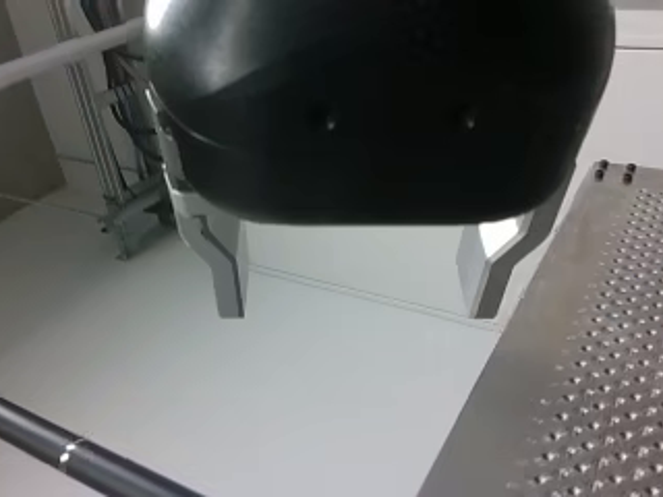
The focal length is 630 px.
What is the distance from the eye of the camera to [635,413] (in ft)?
1.429

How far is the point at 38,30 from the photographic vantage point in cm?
220.6

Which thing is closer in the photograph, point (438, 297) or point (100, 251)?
point (438, 297)

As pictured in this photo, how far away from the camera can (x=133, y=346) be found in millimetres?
1658

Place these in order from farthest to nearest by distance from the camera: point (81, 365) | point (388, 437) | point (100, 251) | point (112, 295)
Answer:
point (100, 251), point (112, 295), point (81, 365), point (388, 437)

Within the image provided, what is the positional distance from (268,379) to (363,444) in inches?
11.92

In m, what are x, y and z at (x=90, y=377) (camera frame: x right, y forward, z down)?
(-0.610, 1.565, 0.328)

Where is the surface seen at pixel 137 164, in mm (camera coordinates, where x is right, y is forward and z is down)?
(-643, 2078, -279)

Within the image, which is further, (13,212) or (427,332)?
(13,212)

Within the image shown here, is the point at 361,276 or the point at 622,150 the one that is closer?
the point at 622,150

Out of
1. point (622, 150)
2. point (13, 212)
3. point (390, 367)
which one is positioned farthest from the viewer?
point (13, 212)

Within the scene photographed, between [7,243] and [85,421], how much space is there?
1078mm

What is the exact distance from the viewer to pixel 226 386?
58.97 inches

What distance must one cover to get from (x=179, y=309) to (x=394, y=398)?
70.1cm

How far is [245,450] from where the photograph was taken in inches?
52.34

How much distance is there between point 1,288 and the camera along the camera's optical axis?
77.46 inches

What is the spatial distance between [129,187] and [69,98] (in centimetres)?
54.8

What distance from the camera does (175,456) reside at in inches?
52.37

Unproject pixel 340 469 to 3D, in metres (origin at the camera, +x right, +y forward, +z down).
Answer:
(0.019, 1.270, 0.449)

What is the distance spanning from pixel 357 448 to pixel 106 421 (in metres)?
0.589

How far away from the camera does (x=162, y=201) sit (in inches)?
83.68

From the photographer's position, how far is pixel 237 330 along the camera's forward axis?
1.677 m

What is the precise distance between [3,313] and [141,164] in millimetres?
632
